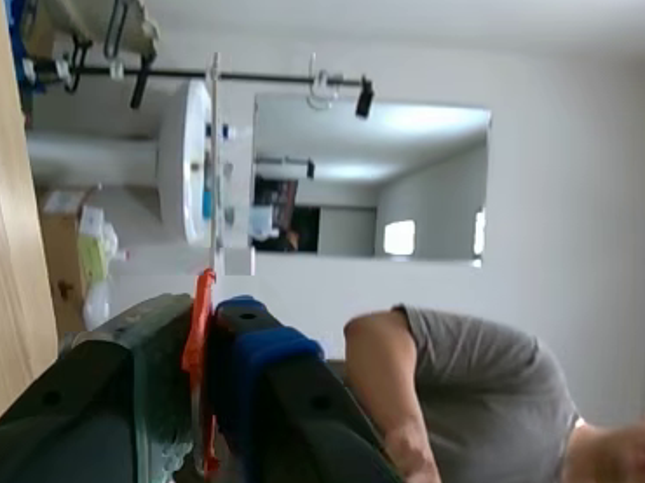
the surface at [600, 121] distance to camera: 2665 millimetres
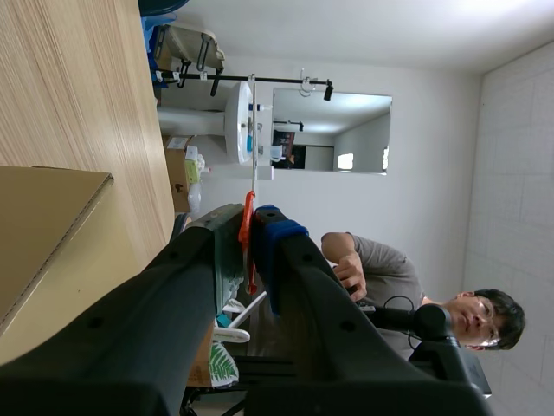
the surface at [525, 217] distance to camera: 2039 millimetres
